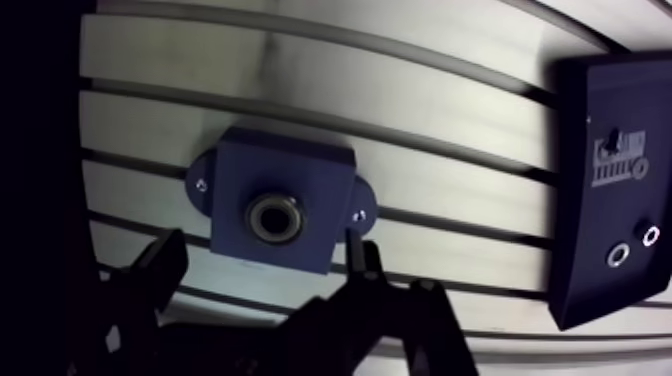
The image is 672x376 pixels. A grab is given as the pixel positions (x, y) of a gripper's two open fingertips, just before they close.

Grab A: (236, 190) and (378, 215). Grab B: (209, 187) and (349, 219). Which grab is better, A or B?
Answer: B

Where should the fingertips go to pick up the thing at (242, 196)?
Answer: [[208, 184], [354, 212]]

